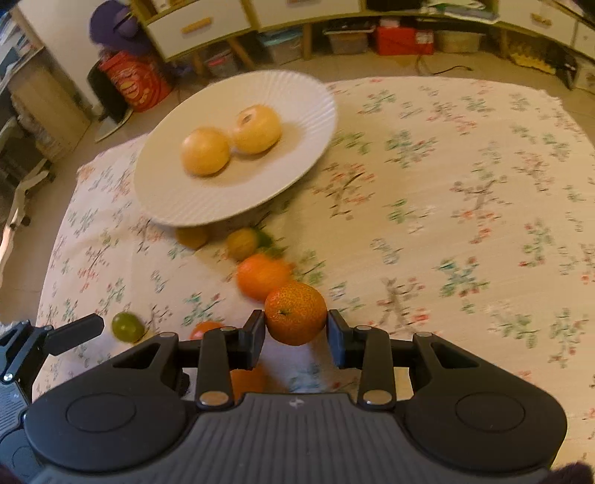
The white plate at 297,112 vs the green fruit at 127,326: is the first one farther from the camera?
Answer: yes
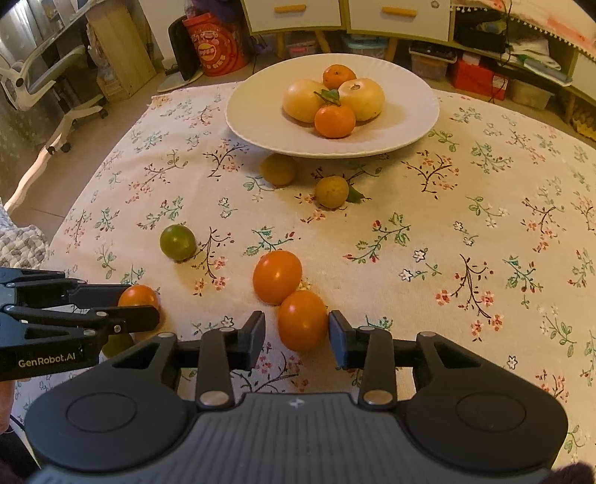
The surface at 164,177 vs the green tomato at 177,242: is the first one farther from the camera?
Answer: yes
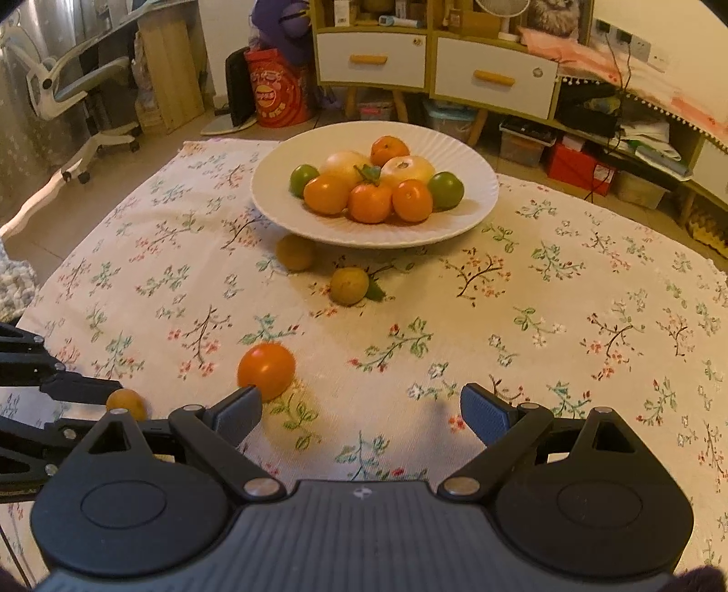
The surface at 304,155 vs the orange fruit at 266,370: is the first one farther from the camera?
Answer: yes
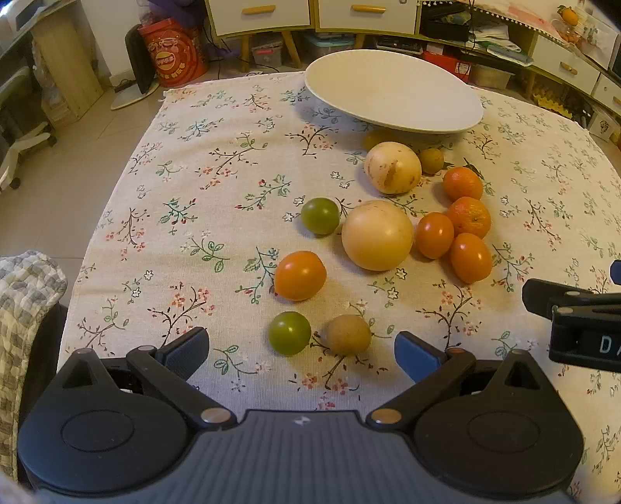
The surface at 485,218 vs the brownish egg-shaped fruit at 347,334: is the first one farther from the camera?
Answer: yes
